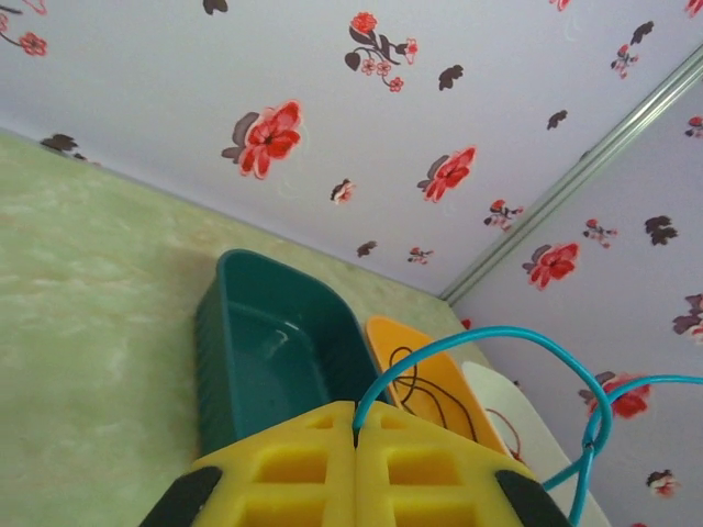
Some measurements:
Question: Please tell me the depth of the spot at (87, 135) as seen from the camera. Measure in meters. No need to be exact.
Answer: Looks like 0.47 m.

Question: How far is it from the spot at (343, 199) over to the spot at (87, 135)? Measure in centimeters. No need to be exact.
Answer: Around 36 cm.

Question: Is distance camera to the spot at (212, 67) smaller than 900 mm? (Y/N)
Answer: Y

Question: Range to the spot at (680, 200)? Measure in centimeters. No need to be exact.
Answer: About 77 cm from the camera.

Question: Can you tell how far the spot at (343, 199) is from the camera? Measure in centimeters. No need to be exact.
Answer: Depth: 69 cm.

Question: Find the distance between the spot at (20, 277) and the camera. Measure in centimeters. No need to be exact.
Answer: Around 31 cm.

